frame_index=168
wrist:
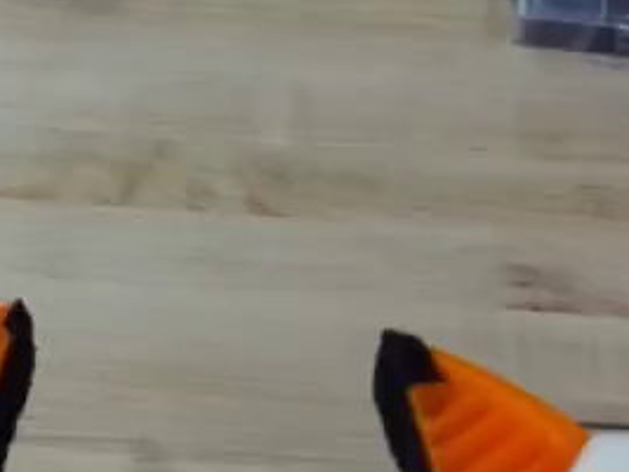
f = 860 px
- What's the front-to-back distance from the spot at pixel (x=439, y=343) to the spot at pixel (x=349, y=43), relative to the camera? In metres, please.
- Around 0.086m deeper.
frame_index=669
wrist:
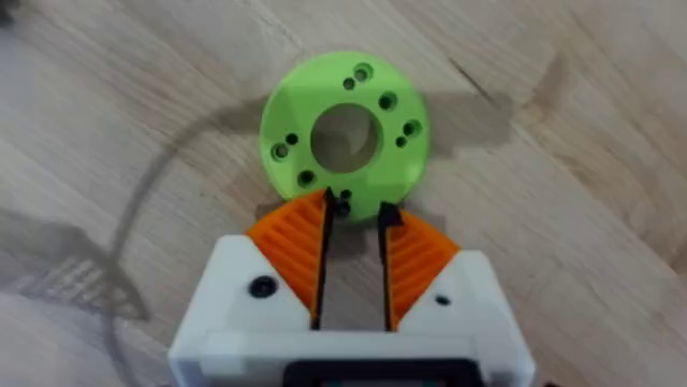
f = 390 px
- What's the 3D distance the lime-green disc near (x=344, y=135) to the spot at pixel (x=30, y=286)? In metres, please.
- Roughly 0.187m.
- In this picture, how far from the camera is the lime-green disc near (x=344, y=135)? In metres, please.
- Around 0.216m.
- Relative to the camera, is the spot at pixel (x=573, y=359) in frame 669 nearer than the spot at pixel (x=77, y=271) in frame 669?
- Nope.
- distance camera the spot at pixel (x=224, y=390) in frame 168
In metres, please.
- It's 0.423m away.
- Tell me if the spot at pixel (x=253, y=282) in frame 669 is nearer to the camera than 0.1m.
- Nope.
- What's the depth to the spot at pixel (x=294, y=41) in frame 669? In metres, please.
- The spot at pixel (x=294, y=41) in frame 669 sits about 0.207m away.
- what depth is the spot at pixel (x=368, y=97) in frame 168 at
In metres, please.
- Estimated at 0.512m.
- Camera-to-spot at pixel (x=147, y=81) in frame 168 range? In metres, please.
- 0.507m from the camera.
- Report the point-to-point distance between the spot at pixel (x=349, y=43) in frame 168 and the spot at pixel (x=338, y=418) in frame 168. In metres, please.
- Roughly 0.231m.
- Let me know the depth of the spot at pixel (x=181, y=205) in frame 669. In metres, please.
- It's 0.213m away.
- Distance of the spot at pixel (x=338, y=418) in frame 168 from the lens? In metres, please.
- Close to 0.422m.
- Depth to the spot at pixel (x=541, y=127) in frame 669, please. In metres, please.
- Maybe 0.231m.
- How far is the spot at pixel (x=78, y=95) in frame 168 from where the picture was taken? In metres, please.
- Around 0.499m.
